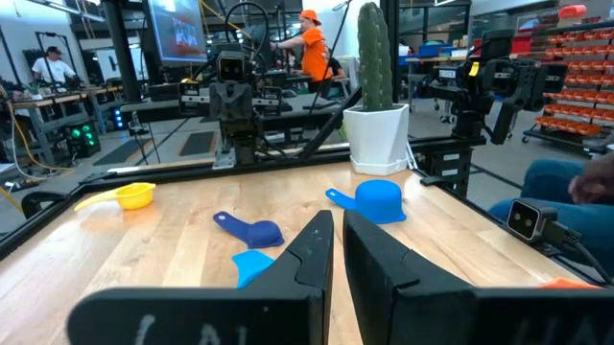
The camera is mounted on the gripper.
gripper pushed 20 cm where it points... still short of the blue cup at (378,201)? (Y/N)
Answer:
Y
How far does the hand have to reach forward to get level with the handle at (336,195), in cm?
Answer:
41.5
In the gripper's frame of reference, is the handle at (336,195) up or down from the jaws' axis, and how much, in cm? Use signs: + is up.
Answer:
-16.9
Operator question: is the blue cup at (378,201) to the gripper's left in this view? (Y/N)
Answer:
N
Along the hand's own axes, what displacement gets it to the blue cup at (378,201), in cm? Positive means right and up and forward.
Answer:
(9.3, -14.2, 33.3)
